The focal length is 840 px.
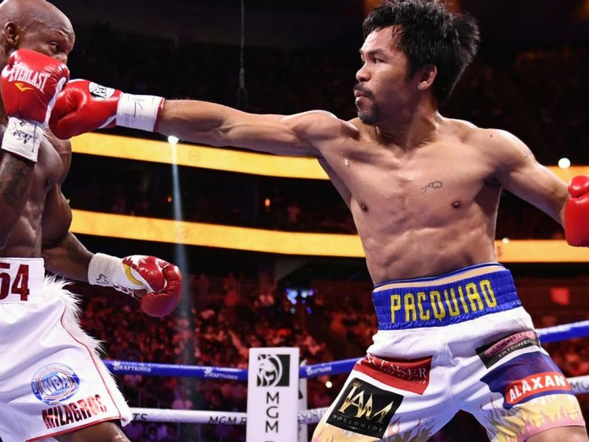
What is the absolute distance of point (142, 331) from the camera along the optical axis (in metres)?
9.40

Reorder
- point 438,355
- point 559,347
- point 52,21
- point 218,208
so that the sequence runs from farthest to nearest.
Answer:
point 218,208 > point 559,347 > point 52,21 > point 438,355

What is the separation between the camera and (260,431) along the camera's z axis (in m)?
3.64

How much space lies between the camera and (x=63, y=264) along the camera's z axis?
266 centimetres

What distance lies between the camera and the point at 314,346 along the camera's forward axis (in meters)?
10.0

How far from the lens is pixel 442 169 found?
7.04ft

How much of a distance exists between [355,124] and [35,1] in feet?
3.30

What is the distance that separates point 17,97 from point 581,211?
1.41 m

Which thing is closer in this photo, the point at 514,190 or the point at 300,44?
the point at 514,190

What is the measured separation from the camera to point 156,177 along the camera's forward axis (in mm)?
12310

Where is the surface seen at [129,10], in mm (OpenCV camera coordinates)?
(-2406, -3083, 12239)

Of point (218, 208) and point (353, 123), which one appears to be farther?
point (218, 208)

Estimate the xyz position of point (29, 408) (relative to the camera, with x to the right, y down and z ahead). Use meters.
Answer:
(-0.68, 0.48, 2.13)

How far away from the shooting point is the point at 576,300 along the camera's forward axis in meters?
11.6

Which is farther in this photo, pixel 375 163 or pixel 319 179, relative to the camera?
pixel 319 179

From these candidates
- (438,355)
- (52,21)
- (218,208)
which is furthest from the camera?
(218,208)

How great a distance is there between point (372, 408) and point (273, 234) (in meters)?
10.4

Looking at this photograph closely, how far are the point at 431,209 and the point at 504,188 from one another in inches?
9.5

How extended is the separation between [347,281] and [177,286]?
9554mm

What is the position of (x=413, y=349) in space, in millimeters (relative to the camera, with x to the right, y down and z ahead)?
(284, 307, 2021)

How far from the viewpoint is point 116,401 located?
2.23 metres

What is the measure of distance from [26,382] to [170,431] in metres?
5.46

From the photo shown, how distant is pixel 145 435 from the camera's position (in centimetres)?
721
